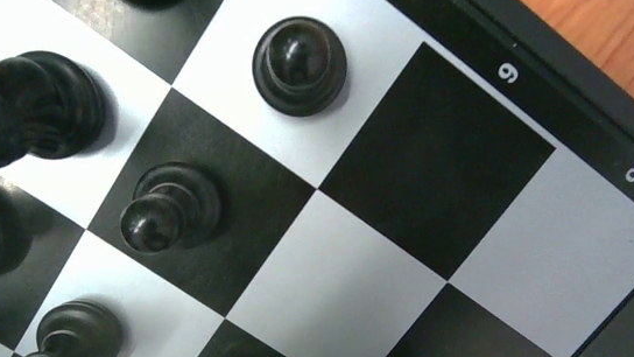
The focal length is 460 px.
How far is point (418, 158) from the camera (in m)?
0.083
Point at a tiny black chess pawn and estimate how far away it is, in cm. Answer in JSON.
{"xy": [300, 65], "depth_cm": 5.9}
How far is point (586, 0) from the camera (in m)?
0.091
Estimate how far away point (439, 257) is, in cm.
8.8
